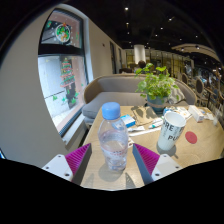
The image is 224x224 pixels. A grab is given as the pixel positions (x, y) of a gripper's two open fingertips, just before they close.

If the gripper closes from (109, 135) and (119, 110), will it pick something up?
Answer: Yes

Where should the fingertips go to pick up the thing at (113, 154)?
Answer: [[98, 127], [124, 115]]

